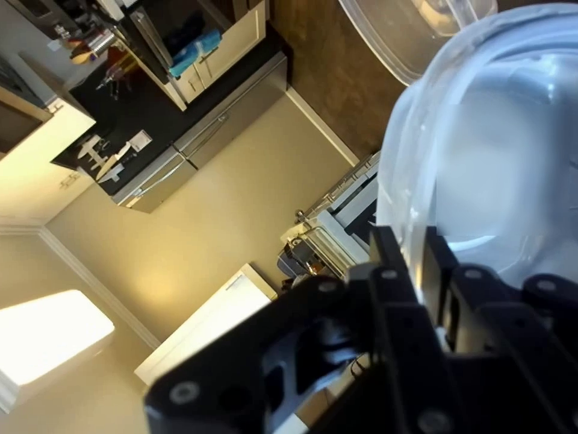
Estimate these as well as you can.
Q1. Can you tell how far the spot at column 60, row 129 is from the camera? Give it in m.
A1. 2.628m

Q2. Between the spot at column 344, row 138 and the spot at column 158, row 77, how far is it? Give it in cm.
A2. 158.7cm

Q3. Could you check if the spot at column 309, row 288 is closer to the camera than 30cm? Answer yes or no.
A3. yes

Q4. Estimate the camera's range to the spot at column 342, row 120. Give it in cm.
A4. 329.5cm

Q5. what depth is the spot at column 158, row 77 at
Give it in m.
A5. 2.464m

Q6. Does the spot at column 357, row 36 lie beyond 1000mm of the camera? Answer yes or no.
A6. yes

